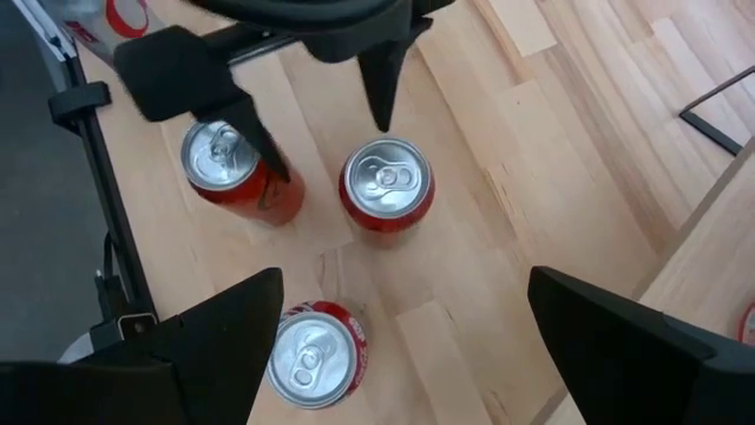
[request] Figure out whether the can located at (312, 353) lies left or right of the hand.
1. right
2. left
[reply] 2.
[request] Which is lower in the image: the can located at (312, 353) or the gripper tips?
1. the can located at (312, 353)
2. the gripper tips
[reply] 1.
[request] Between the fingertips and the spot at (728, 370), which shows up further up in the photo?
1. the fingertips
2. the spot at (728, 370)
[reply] 1.
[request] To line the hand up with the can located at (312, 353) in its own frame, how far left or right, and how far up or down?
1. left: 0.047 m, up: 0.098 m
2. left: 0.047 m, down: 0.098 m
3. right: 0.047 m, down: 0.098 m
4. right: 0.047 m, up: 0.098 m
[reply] 2.
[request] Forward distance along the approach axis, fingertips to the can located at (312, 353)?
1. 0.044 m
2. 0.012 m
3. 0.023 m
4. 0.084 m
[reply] 4.
